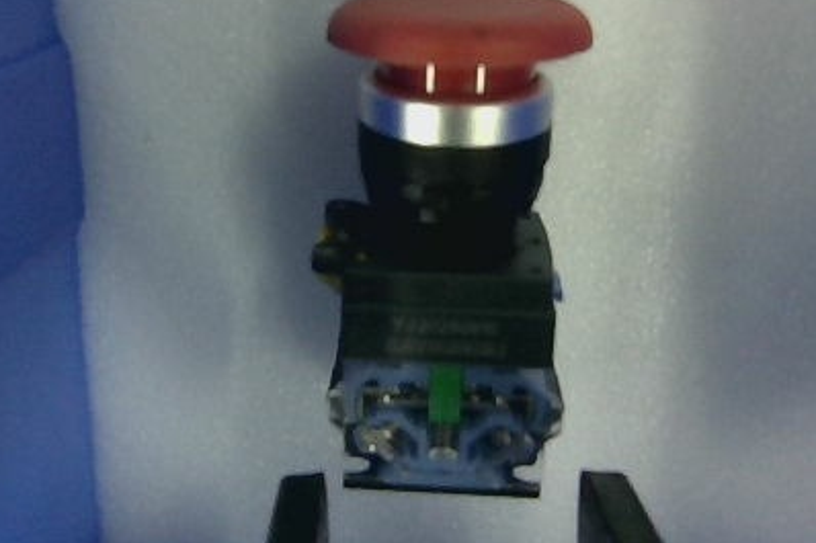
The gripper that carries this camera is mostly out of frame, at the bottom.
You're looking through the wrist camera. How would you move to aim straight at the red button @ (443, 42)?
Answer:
0.1 in to the left and 3.1 in up.
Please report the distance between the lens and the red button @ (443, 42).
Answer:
5.2 in.
